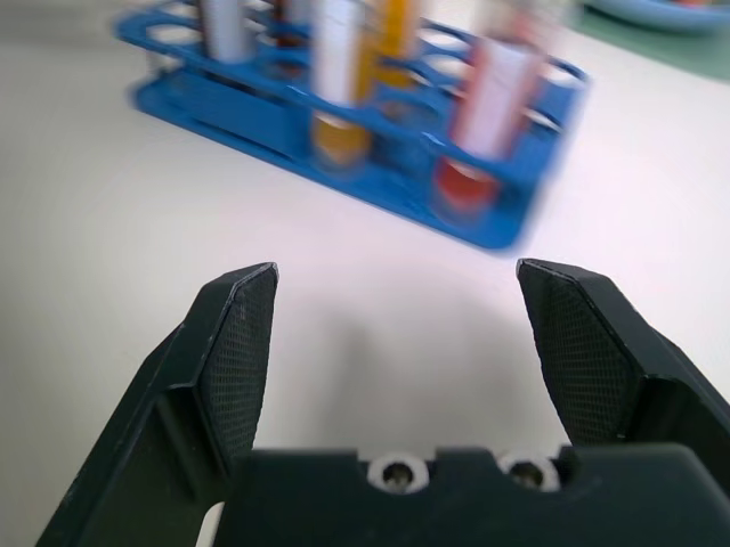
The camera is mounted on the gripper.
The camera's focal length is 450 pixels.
How far from the camera would you say the point at (370, 19) is, in millimeters? Just the number.
181
What's the distance to the point at (570, 105) from the camera position, in millimeters? Just the number.
218
i need the depth for the point at (252, 415)
[millimeters] Just the number.
81
Can you measure the point at (252, 415) to the point at (570, 105), in millimeters? Just the number.
213
At what distance from the camera does the point at (370, 87) appear, in millimeters? Just the number.
203
Distance of the point at (229, 312) from the lens, in millimeters? Just the number.
74
Tell me the distance from the viewpoint to the point at (217, 64). [millimeters] Just the number.
210
